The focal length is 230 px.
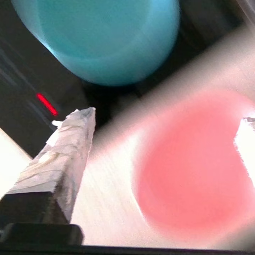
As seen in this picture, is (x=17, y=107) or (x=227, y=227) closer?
(x=17, y=107)

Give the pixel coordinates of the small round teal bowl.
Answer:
[98,39]

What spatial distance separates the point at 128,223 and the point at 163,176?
0.095 meters

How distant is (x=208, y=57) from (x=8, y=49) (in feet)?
0.760

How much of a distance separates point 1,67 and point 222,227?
1.260ft

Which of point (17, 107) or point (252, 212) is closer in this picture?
point (17, 107)

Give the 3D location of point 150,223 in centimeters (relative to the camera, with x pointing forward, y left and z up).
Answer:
(35.6, -3.6, -15.1)

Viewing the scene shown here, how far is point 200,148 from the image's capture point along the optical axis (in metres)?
0.324

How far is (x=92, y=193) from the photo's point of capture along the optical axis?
0.326m

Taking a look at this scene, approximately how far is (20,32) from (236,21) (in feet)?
0.821

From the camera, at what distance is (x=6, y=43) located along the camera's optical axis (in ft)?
0.834

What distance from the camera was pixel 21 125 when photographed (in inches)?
11.11

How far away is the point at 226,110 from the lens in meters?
0.312

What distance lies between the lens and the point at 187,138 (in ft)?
1.049

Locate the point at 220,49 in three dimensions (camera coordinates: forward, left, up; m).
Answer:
(0.283, -0.117, 0.099)

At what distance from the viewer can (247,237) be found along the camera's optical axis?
35.0 centimetres

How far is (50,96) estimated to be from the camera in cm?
27.7
